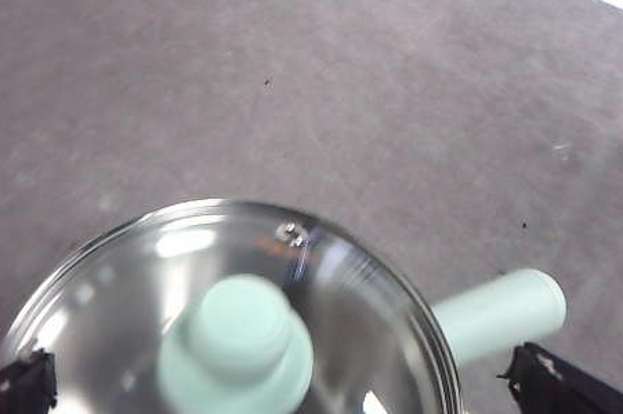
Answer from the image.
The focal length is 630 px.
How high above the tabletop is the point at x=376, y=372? 0.15 m.
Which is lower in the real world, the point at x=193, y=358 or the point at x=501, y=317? The point at x=501, y=317.
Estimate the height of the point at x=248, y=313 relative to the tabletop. 0.19 m.
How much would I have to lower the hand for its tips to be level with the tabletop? 0.24 m.
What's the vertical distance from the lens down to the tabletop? 0.35 m.
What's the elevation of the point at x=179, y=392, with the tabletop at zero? 0.17 m.
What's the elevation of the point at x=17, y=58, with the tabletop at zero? 0.00 m.
